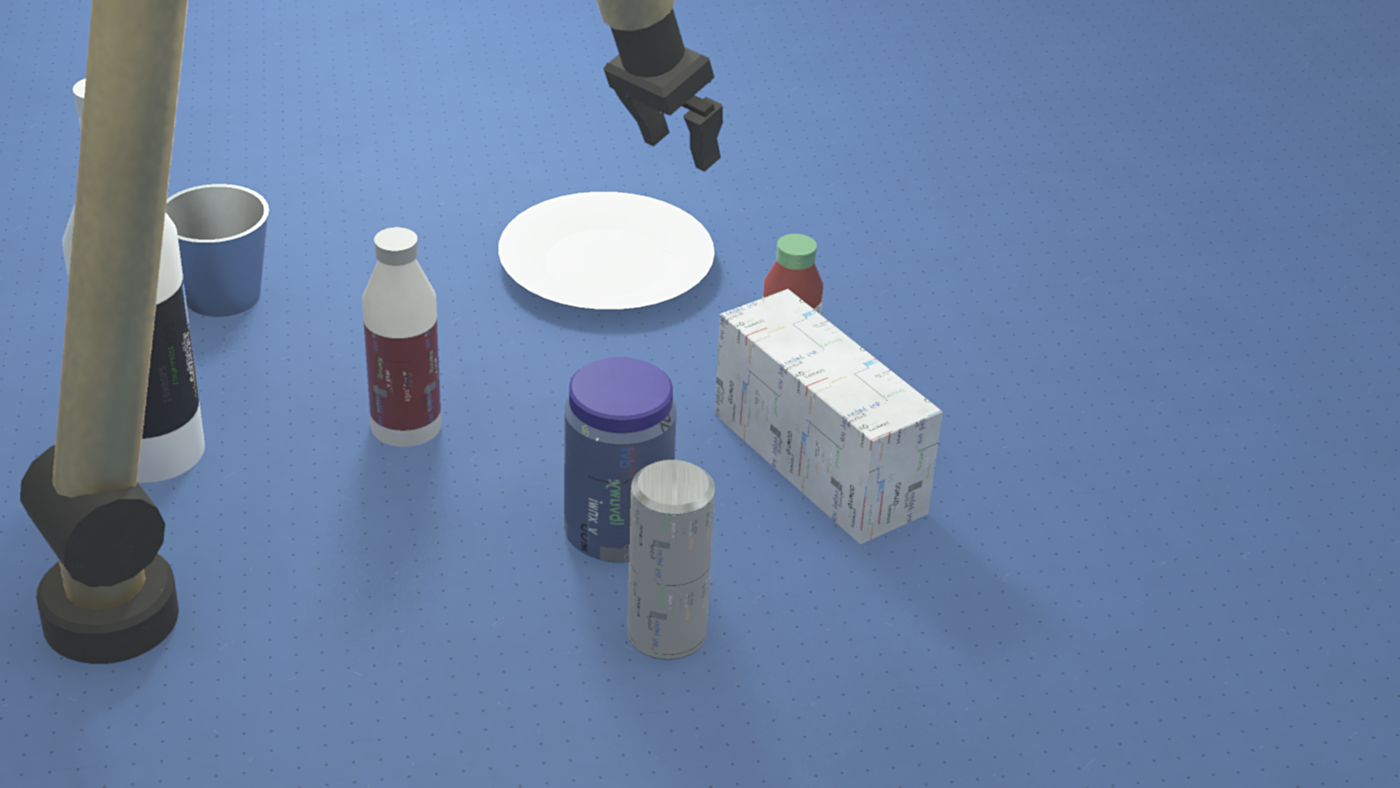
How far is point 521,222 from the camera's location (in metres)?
1.749

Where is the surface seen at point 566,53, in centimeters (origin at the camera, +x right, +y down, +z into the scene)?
(-13.3, -34.0, 203.6)

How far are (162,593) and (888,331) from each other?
2.081 ft

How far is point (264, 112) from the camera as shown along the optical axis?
6.285 ft

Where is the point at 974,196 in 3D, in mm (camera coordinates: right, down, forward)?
(249, -179, 1847)

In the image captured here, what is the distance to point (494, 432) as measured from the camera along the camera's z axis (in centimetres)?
154.0

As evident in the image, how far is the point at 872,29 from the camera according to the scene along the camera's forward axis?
6.912 feet

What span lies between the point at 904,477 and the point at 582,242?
1.434 ft

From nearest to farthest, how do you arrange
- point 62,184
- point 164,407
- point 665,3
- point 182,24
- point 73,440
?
point 182,24 → point 73,440 → point 665,3 → point 164,407 → point 62,184

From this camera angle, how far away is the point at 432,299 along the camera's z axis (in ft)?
4.819

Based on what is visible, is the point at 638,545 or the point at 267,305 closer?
the point at 638,545

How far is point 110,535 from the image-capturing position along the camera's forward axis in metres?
1.274

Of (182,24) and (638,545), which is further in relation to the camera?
(638,545)

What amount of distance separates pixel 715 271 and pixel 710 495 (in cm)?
47.6

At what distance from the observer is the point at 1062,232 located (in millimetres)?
1804

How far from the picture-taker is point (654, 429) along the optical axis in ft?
4.481

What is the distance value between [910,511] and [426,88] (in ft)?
2.464
